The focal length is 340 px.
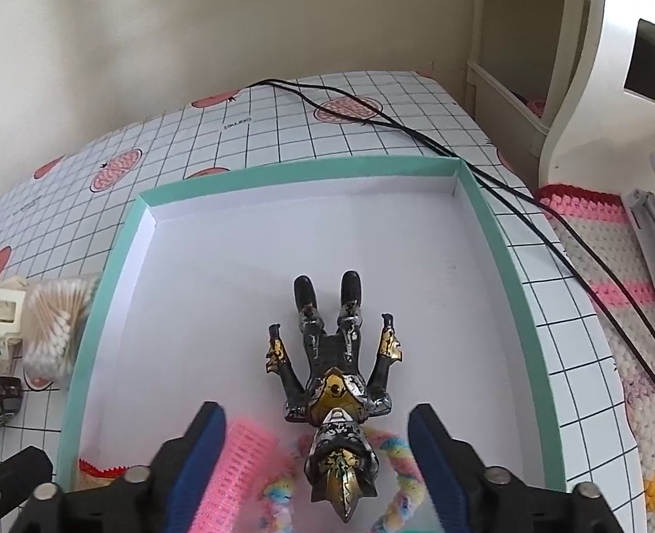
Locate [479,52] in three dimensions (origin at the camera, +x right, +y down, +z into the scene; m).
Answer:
(0.220, -0.320, 0.387)

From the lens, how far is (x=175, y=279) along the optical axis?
20.3 cm

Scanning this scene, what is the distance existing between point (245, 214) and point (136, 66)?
37.5cm

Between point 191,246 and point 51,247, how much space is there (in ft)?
0.61

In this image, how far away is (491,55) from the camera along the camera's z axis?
38.6 centimetres

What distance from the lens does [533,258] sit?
196 millimetres

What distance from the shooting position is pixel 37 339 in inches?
6.21

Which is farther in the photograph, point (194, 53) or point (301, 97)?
point (194, 53)

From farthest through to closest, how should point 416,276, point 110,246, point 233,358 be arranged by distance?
point 110,246, point 416,276, point 233,358

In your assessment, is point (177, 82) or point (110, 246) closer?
point (110, 246)

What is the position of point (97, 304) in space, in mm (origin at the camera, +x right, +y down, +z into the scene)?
(-134, 17, 164)

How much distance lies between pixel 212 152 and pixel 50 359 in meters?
0.23

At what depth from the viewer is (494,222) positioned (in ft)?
0.57

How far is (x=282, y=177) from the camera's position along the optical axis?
0.23 m

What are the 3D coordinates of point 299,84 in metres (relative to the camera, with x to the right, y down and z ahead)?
(-0.030, -0.213, 0.352)

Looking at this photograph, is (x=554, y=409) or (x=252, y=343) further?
(x=252, y=343)

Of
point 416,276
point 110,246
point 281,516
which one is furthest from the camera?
point 110,246

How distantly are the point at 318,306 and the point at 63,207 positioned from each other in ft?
1.08

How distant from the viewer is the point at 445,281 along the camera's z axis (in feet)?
0.61

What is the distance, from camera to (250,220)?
0.743ft

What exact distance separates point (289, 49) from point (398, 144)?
0.860 feet

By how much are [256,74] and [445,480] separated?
1.670 ft

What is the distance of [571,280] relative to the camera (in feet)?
0.60
